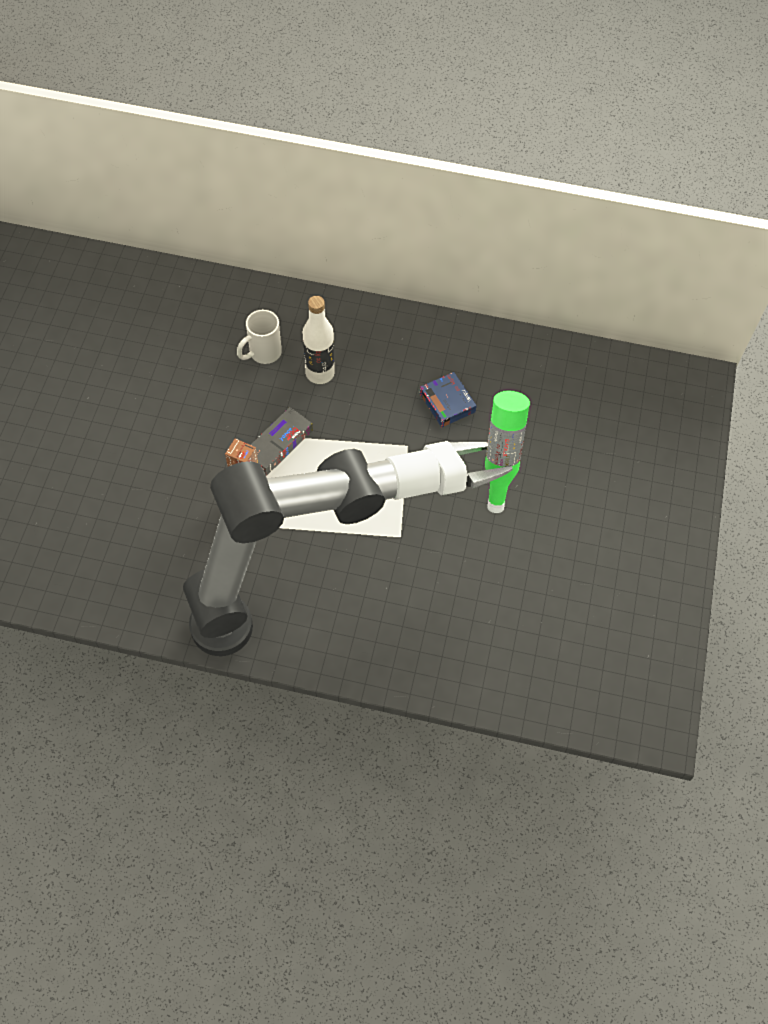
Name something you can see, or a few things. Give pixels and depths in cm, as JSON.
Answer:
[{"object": "mug", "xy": [262, 337], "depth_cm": 234.5}]

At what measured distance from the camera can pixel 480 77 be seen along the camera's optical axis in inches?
146.33

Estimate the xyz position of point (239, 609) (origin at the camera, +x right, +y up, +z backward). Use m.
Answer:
(-0.248, -0.168, -2.009)

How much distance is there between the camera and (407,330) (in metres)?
2.472

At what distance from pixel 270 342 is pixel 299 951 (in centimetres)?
128.4

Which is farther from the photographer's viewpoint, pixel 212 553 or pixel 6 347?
pixel 6 347

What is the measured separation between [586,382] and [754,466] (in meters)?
0.863

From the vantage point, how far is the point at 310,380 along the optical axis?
7.891ft

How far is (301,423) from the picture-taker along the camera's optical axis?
91.51 inches

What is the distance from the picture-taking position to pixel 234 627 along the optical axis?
6.729 feet

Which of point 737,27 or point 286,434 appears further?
point 737,27

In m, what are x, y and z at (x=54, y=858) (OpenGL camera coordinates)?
(-0.723, -0.761, -2.565)

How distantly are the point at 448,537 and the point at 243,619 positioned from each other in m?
0.445

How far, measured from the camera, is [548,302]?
8.046 feet

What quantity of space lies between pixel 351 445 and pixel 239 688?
29.26 inches

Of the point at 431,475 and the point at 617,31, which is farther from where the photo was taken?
the point at 617,31

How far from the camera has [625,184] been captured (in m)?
3.516

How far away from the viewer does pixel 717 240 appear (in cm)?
218.8
